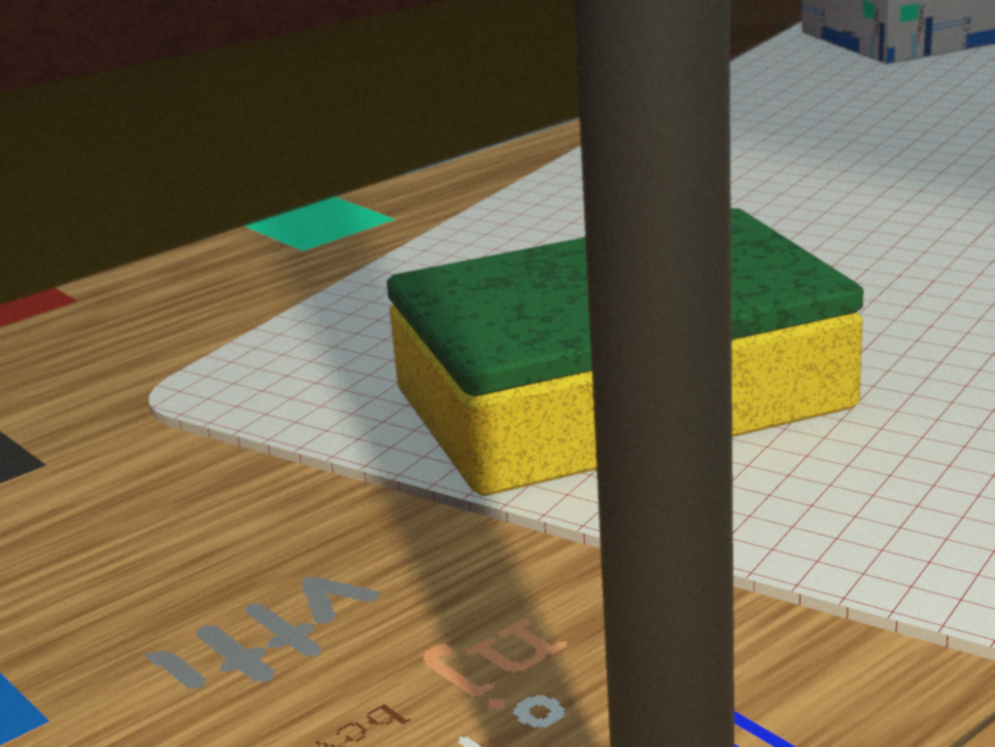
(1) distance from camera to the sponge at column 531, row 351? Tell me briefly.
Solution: That's 13.1 in.
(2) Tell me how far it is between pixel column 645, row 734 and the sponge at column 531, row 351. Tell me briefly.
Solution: Looks like 6.3 in.
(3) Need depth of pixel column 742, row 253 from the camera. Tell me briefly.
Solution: The camera is 14.8 in from pixel column 742, row 253.
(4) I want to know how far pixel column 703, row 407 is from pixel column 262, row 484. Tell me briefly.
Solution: ~8.3 in
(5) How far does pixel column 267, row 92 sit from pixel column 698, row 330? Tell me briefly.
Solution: I get 138.5 in.
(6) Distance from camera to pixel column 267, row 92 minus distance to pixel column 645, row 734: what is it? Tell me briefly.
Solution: Pixel column 267, row 92 is farther by 133.9 in.
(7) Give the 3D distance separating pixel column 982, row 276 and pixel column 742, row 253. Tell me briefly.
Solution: It comes to 3.6 in.
